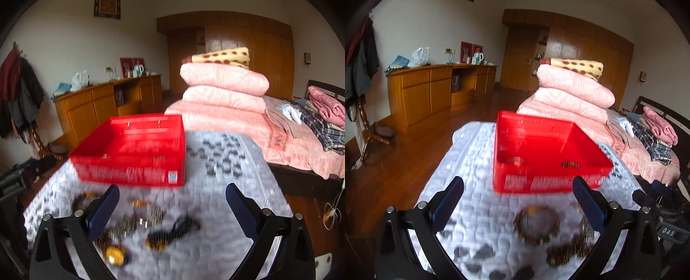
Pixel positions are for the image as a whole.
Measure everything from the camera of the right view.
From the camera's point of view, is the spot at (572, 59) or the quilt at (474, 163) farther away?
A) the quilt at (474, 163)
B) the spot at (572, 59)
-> B
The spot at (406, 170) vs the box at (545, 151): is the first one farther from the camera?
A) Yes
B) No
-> A
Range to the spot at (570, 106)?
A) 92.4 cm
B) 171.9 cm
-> A
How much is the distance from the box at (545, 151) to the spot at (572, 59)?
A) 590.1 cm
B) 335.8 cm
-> B
